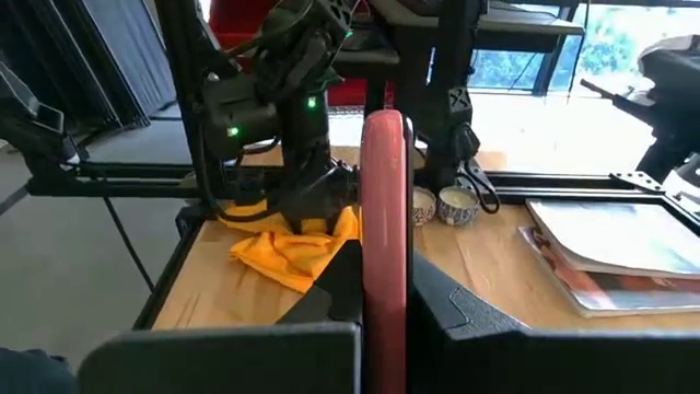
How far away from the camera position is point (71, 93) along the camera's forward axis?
219.5 cm

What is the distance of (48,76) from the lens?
6.849 feet

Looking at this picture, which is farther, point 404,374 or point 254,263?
point 254,263

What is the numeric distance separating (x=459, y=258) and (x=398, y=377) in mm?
436

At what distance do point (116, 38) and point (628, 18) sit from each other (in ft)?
11.458

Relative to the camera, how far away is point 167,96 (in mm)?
2644

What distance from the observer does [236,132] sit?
34.5cm

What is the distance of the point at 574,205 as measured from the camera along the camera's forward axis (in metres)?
0.583

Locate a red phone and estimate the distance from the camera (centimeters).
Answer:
[384, 208], 7.5 centimeters

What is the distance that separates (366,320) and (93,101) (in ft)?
9.269

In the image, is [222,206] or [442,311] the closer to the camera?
[442,311]

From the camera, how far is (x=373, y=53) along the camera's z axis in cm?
86.3

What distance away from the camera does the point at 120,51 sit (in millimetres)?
2196

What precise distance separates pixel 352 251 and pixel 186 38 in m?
0.406

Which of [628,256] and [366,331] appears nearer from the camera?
[366,331]

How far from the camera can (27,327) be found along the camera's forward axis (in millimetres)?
1128

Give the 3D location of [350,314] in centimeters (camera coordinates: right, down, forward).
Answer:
(0.0, 2.1, 6.3)

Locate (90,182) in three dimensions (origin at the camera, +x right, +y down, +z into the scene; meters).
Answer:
(-0.419, -0.023, 0.564)
